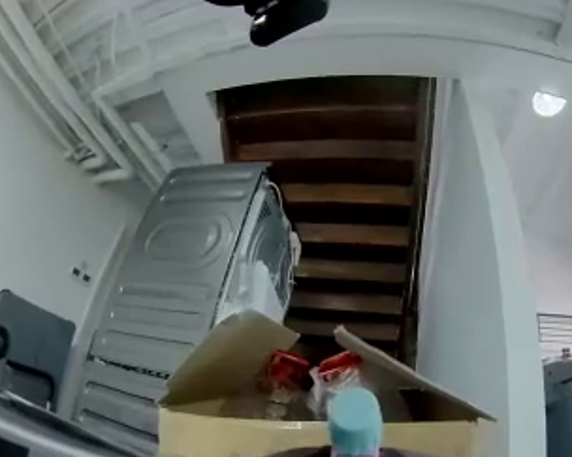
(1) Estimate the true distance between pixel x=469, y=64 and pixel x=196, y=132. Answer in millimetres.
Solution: Around 1617 millimetres, point to point.
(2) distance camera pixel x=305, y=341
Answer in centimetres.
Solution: About 226.3 centimetres from the camera.
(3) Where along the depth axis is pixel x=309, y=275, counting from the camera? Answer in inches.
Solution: 80.2 inches.
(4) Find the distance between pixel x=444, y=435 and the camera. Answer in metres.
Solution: Approximately 0.252 metres.
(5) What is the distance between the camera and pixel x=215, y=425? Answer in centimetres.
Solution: Depth: 37.0 centimetres.
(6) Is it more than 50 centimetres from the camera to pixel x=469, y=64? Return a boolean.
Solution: true
